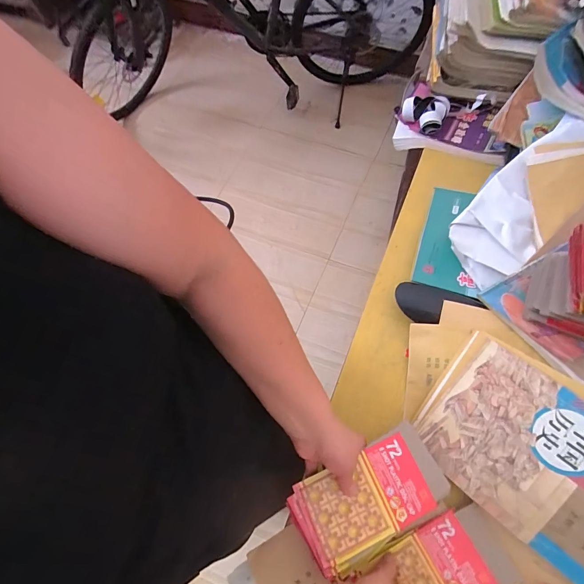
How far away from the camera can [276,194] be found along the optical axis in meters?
1.68

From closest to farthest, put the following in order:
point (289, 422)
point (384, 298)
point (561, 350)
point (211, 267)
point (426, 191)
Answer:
point (211, 267)
point (289, 422)
point (561, 350)
point (384, 298)
point (426, 191)

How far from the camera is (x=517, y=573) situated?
0.37 m

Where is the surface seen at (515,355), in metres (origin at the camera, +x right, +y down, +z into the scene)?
(0.307, 0.087, 0.445)

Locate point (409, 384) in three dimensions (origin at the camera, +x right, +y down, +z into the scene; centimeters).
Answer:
(18.5, 14.4, 51.9)

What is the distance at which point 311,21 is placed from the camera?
1.87m

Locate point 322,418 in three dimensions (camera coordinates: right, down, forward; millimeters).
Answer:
(33, 130, 348)

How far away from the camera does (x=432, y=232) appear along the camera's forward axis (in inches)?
24.39

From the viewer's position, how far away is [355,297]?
142.7 centimetres

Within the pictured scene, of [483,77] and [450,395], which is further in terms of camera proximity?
[483,77]

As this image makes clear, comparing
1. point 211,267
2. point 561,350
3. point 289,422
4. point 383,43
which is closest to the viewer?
point 211,267

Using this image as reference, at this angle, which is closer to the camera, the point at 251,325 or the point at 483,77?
the point at 251,325

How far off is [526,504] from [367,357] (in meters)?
0.28

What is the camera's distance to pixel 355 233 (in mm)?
1580

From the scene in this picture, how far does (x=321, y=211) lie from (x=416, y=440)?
1378 millimetres

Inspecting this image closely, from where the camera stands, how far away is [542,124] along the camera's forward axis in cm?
59.0

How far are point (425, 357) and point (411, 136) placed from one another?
497mm

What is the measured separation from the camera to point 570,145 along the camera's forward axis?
0.55 metres

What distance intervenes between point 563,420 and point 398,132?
2.088 feet

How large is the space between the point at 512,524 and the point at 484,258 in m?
0.38

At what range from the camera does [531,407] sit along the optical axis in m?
0.41

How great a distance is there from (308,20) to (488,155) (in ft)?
5.35

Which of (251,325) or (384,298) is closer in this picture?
(251,325)
